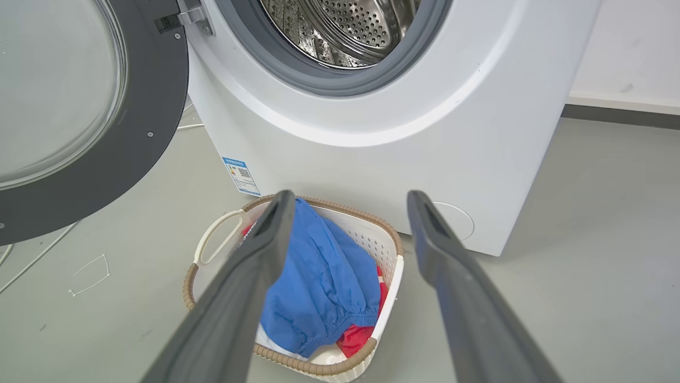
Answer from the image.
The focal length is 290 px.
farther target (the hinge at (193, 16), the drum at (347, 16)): drum
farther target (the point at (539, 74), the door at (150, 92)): door at (150, 92)
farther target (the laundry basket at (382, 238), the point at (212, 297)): laundry basket at (382, 238)
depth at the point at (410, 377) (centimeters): 44
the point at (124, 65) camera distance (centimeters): 39
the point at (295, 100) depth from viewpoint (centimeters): 48
